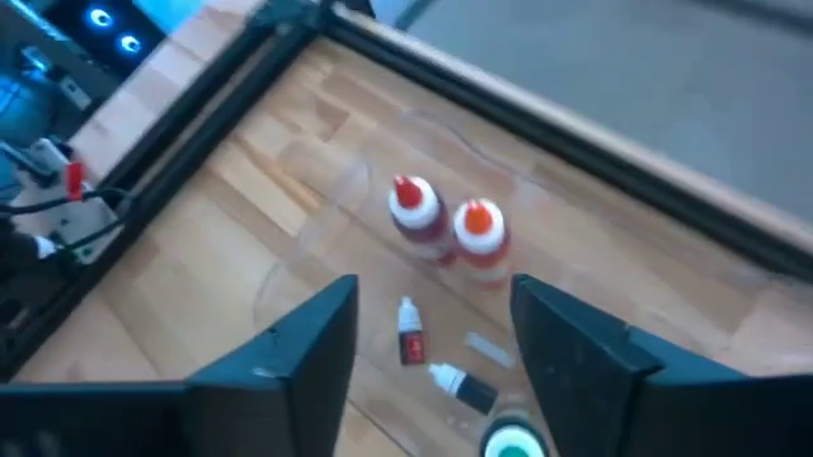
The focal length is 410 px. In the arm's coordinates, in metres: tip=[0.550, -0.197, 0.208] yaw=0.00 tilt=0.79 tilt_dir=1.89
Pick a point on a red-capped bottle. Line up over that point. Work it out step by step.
Red-capped bottle: pixel (480, 230)
Where the gripper would land: (511, 359)
Gap right in the image: about -0.003 m
Gap up in the image: about 0.060 m
Image right, in the arm's axes = (cos(yaw), sin(yaw)) = (cos(0.00), sin(0.00)) = (1.000, 0.000)
Image up, in the arm's axes = (-sin(yaw), cos(yaw)) = (0.000, 1.000)
Move = gap right * image right + gap up * image up = -0.003 * (1.000, 0.000) + 0.060 * (0.000, 1.000) = (-0.003, 0.060) m
Target = tip + move = (0.550, -0.197) + (-0.003, 0.060) = (0.547, -0.137) m
Distance to move = sqrt((-0.003)^2 + 0.060^2) = 0.060 m
Lined up already (within 0.02 m)? 0.060 >= 0.02, so no
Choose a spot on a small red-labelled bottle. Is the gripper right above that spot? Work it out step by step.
Small red-labelled bottle: pixel (419, 211)
Where the gripper would land: (511, 359)
Gap right in the image: about -0.037 m
Gap up in the image: about 0.077 m
Image right, in the arm's axes = (cos(yaw), sin(yaw)) = (cos(0.00), sin(0.00)) = (1.000, 0.000)
Image up, in the arm's axes = (-sin(yaw), cos(yaw)) = (0.000, 1.000)
Move = gap right * image right + gap up * image up = -0.037 * (1.000, 0.000) + 0.077 * (0.000, 1.000) = (-0.037, 0.077) m
Target = tip + move = (0.550, -0.197) + (-0.037, 0.077) = (0.513, -0.120) m
Distance to move = sqrt((-0.037)^2 + 0.077^2) = 0.085 m
Lined up (within 0.02 m)? 0.085 >= 0.02, so no
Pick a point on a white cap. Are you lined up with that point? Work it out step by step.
White cap: pixel (408, 310)
Where the gripper would land: (511, 359)
Gap right in the image: about -0.070 m
Gap up in the image: about 0.035 m
Image right, in the arm's axes = (cos(yaw), sin(yaw)) = (cos(0.00), sin(0.00)) = (1.000, 0.000)
Image up, in the arm's axes = (-sin(yaw), cos(yaw)) = (0.000, 1.000)
Move = gap right * image right + gap up * image up = -0.070 * (1.000, 0.000) + 0.035 * (0.000, 1.000) = (-0.070, 0.035) m
Target = tip + move = (0.550, -0.197) + (-0.070, 0.035) = (0.480, -0.162) m
Distance to move = sqrt((-0.070)^2 + 0.035^2) = 0.078 m
Lined up (within 0.02 m)? 0.078 >= 0.02, so no
